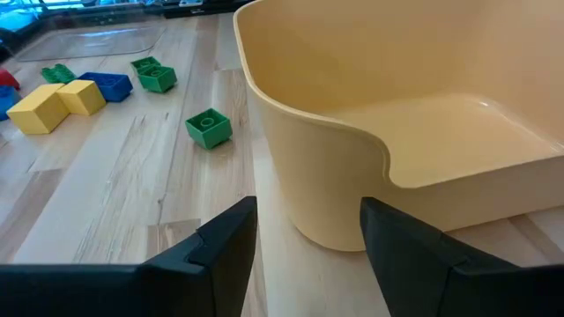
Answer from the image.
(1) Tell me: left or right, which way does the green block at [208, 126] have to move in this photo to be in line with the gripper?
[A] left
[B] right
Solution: [B]
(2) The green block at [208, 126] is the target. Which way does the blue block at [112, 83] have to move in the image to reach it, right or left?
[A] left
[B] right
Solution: [B]
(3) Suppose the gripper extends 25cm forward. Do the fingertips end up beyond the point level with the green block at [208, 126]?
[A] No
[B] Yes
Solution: [B]
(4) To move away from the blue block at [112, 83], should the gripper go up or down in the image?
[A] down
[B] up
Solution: [A]
